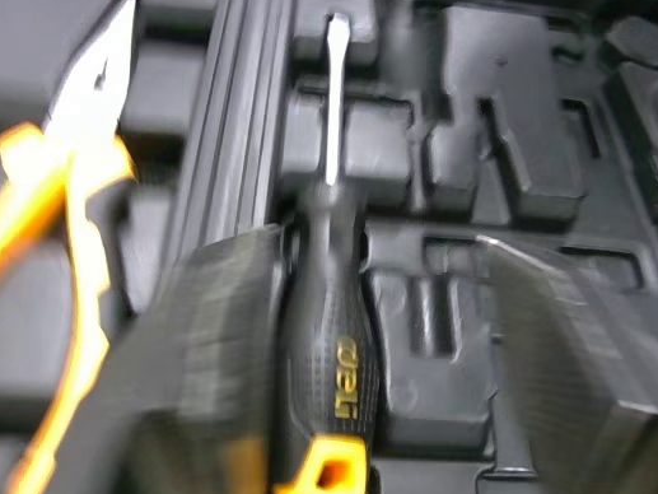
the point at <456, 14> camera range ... 172mm
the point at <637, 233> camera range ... 146mm
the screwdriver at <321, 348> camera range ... 98mm
